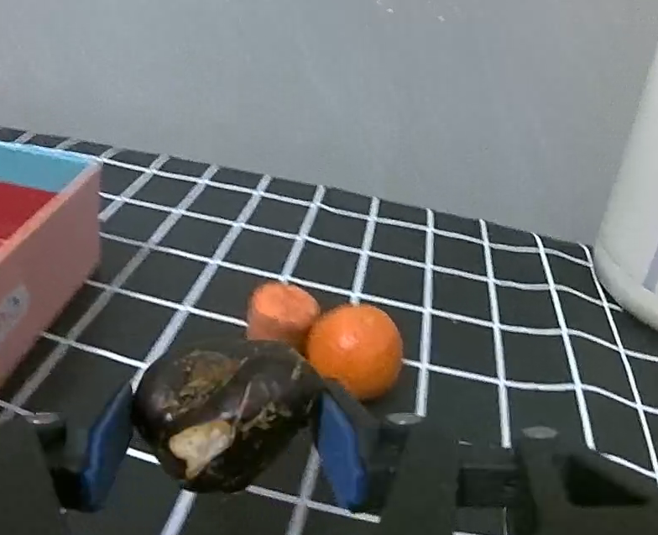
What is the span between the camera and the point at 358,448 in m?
0.10

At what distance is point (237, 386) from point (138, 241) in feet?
0.79

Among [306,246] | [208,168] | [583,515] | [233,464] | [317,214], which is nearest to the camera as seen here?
[583,515]

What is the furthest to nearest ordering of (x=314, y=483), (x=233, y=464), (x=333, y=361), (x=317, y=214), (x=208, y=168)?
(x=208, y=168)
(x=317, y=214)
(x=333, y=361)
(x=314, y=483)
(x=233, y=464)

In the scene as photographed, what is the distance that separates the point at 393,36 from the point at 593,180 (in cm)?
18.0

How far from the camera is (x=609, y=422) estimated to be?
26.8cm

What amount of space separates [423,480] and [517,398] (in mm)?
216

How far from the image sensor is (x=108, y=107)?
1.572 feet

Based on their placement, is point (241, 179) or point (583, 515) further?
point (241, 179)

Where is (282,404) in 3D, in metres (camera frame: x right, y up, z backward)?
(-0.009, -0.027, -0.123)

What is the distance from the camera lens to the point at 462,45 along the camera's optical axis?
0.41 m

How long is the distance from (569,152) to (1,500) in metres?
0.44

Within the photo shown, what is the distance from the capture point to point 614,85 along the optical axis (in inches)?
15.79

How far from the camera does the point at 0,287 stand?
207mm

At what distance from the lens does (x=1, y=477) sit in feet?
0.23

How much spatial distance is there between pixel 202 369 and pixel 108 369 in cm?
14.2

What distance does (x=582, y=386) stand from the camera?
0.939 feet

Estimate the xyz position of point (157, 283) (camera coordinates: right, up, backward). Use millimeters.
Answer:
(-87, -8, -310)

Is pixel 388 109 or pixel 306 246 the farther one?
pixel 388 109

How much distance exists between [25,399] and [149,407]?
5.23 inches

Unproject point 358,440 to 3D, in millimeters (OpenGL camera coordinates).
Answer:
(6, -29, -102)

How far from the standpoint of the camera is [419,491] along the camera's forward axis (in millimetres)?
75
